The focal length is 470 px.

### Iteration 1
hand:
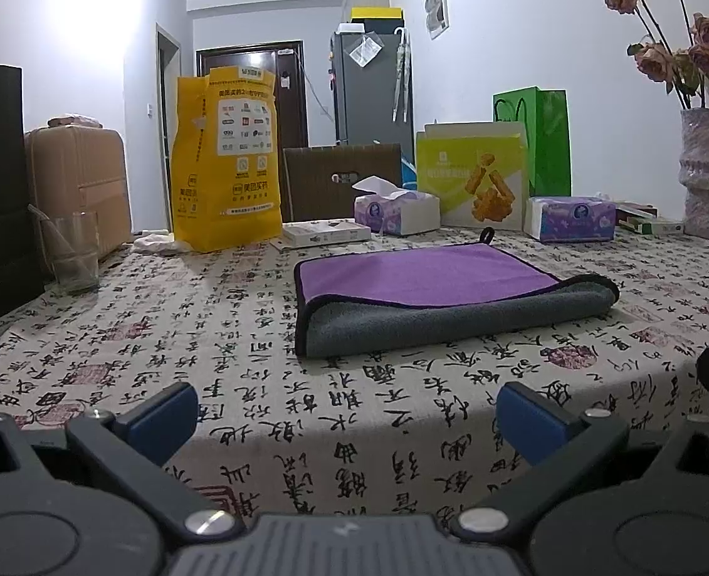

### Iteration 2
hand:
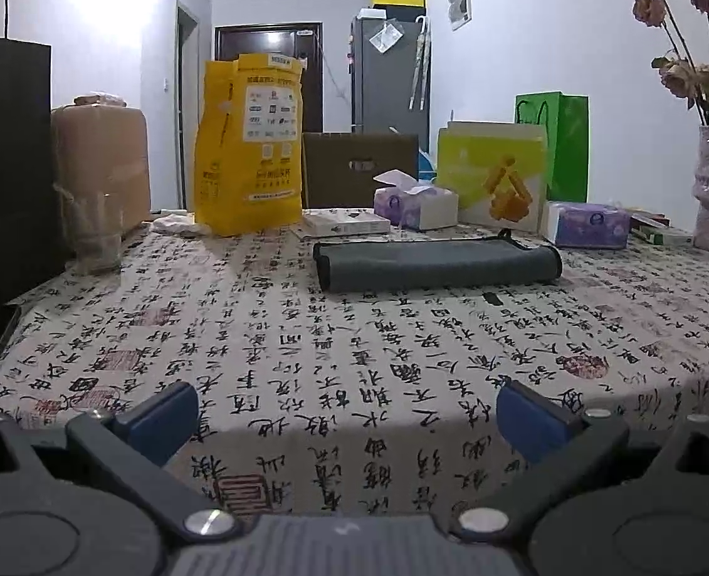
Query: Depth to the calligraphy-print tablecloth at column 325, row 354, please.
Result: 36.8 centimetres
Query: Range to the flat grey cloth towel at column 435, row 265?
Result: 51.8 centimetres
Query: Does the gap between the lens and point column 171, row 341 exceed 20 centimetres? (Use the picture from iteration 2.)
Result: yes
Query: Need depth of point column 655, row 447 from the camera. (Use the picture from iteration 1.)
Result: 7.7 centimetres
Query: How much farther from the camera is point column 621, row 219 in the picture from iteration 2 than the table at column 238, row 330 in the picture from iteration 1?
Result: 25.4 centimetres
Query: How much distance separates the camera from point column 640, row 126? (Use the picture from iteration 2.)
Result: 105.0 centimetres
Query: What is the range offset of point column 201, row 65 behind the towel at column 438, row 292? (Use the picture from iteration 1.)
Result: 413.6 centimetres
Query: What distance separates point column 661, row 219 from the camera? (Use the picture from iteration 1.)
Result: 77.2 centimetres
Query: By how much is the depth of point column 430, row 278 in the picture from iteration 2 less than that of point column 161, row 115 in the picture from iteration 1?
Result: 296.5 centimetres
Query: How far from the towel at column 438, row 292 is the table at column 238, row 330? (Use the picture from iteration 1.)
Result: 20.6 centimetres
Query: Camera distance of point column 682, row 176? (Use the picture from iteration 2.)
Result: 91.3 centimetres
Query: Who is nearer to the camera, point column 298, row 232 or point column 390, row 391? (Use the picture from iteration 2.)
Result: point column 390, row 391
